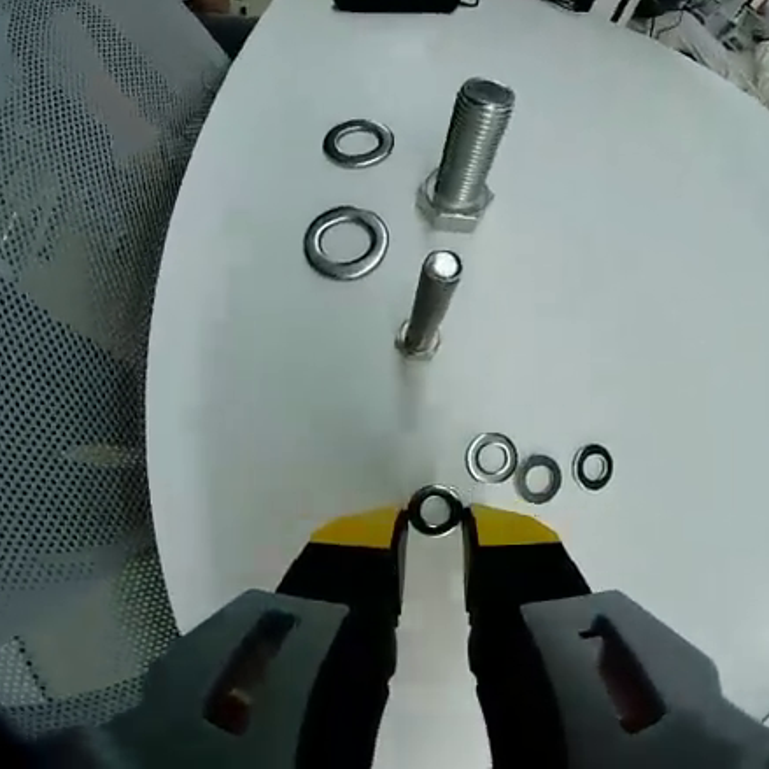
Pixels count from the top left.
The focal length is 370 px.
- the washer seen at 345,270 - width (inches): 1.4
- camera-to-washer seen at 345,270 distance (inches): 5.7
